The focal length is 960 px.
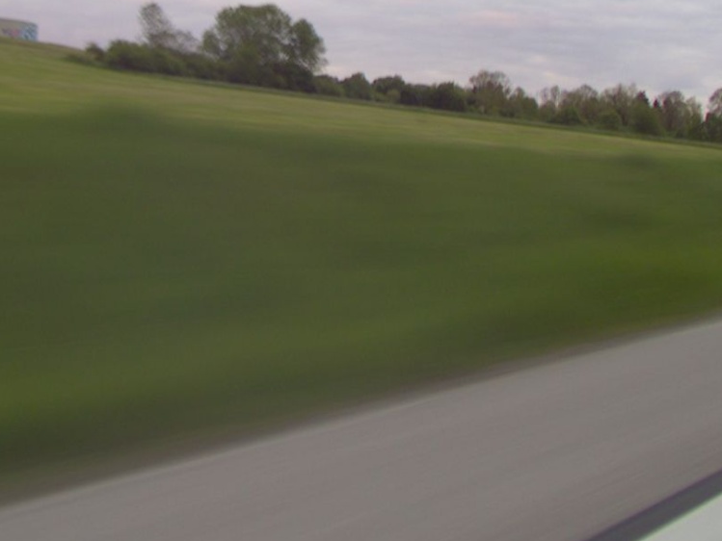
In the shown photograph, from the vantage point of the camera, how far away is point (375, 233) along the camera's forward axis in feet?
36.4

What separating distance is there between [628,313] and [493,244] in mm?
2389

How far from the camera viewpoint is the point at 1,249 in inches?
313

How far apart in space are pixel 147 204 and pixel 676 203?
10868 mm

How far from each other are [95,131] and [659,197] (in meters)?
11.1

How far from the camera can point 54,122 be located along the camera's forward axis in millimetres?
11716

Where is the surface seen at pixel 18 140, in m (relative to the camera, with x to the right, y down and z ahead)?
(-3.93, -1.42, 10.53)

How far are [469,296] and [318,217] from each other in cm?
322

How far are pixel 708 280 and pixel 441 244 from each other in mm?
2722

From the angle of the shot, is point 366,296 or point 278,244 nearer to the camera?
point 366,296

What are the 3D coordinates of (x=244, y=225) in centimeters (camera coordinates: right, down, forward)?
(-124, -45, 1008)

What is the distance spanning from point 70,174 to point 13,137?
97 centimetres

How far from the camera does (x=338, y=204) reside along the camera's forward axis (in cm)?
1155

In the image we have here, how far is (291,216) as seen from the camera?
1078 centimetres

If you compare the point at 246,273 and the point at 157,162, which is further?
the point at 157,162

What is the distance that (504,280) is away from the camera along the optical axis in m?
9.57

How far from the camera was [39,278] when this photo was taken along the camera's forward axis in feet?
25.1

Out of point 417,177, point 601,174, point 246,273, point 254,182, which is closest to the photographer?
point 246,273

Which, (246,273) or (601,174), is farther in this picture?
(601,174)

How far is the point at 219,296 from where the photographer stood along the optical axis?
7821 mm

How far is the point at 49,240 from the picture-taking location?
28.9 ft

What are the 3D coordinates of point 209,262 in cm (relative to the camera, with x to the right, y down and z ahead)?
(-137, -7, 860)

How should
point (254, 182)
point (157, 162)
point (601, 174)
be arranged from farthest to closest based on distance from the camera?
point (601, 174)
point (254, 182)
point (157, 162)
